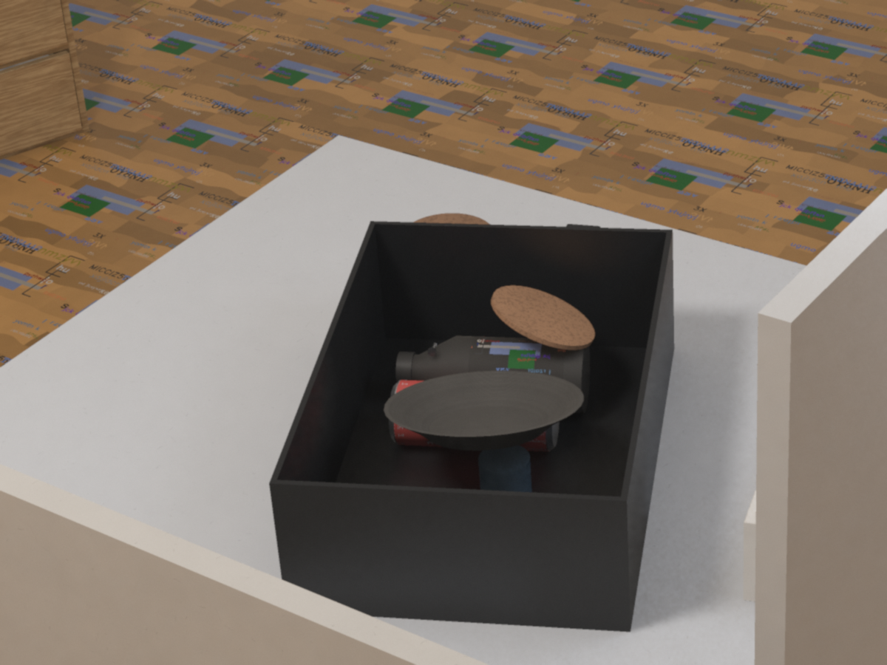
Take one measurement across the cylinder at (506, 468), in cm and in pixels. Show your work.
True span ≈ 4.1 cm
Edge pixels: (479, 470), (530, 468)
Span in the image = √((530 − 479)² + (470 − 468)²) = 51 px
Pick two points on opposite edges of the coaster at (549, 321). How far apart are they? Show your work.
True span ≈ 9.1 cm
Edge pixels: (493, 293), (591, 342)
Span in the image = √((591 − 493)² + (342 − 293)²) = 110 px
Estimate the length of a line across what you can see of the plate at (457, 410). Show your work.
True span ≈ 15.0 cm
Edge pixels: (384, 410), (575, 410)
Span in the image = 575 − 384 = 191 px
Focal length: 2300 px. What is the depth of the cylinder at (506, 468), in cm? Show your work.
Depth = focal length × true span / span in the image = 2300 × 4.1 / 51 = 184.9 cm
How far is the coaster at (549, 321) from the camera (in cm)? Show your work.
Depth = focal length × true span / span in the image = 2300 × 9.1 / 110 = 190.3 cm
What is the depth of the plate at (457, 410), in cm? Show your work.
Depth = focal length × true span / span in the image = 2300 × 15.0 / 191 = 180.6 cm
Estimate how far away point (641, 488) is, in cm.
172.9
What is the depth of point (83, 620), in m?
1.409
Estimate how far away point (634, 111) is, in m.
3.730
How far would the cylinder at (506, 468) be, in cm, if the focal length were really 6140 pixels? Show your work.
Depth = focal length × true span / span in the image = 6140 × 4.1 / 51 = 493.6 cm
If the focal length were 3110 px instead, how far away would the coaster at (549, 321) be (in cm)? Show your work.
Depth = focal length × true span / span in the image = 3110 × 9.1 / 110 = 257.3 cm
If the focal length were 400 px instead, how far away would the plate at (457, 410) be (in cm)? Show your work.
Depth = focal length × true span / span in the image = 400 × 15.0 / 191 = 31.4 cm
